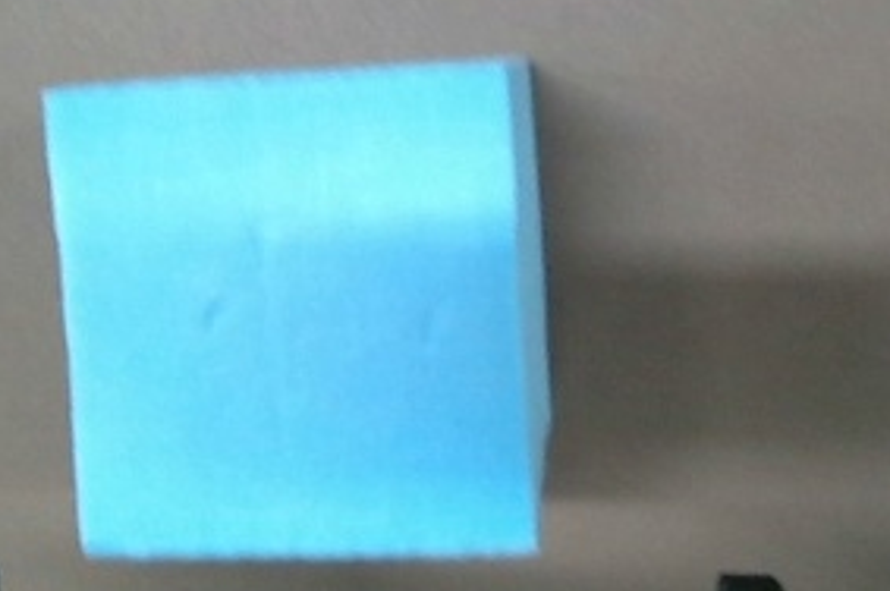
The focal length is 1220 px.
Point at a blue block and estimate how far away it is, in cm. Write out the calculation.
Pixel: (303, 253)
Edge pixels: (287, 75), (316, 558)
Size in pixels = √((316 − 287)² + (558 − 75)²) = 484 px
Real size ≈ 6.0 cm
Distance from the camera = focal length × real size ÷ size in pixels = 1220 × 6.0 ÷ 484 = 15.1 cm
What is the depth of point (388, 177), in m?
0.146
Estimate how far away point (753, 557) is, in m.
0.210
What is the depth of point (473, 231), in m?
0.146
